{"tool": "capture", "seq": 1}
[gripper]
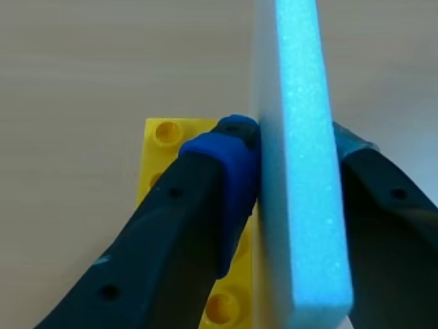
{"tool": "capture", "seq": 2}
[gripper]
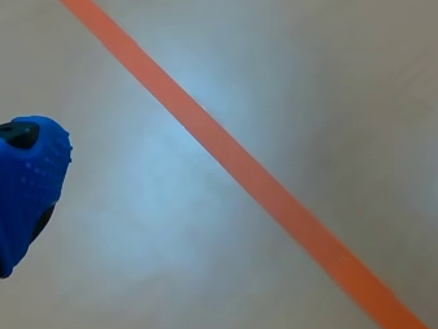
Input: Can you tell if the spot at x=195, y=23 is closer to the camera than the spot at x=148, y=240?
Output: No.
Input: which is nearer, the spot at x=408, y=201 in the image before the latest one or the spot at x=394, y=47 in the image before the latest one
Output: The spot at x=408, y=201 in the image before the latest one.
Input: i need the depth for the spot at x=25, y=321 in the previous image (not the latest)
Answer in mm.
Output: 188 mm.
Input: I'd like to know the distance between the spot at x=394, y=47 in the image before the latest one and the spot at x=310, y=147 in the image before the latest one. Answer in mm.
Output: 197 mm.
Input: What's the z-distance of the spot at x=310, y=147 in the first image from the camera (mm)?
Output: 81 mm.
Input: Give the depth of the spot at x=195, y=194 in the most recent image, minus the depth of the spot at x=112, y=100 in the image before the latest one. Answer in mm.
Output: 84 mm.
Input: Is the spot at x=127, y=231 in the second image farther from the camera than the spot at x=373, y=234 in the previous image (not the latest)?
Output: Yes.
